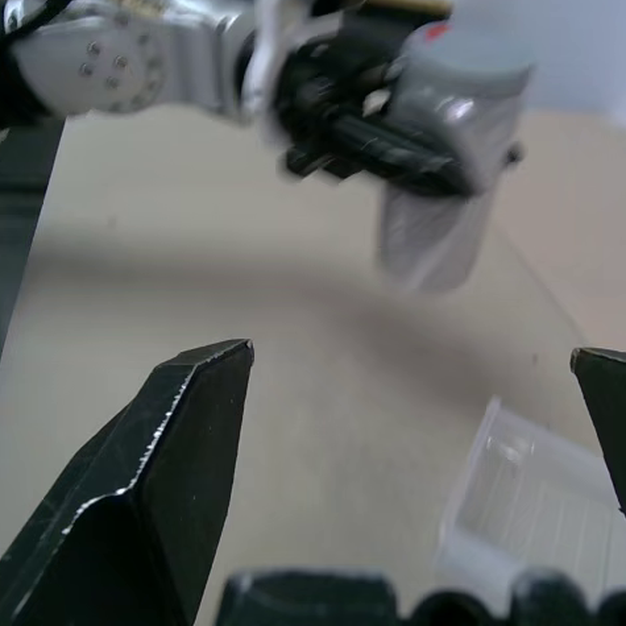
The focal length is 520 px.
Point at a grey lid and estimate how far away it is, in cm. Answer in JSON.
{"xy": [461, 59], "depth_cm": 21.0}
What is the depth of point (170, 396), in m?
0.069
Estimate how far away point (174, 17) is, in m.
0.247
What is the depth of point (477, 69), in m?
0.207
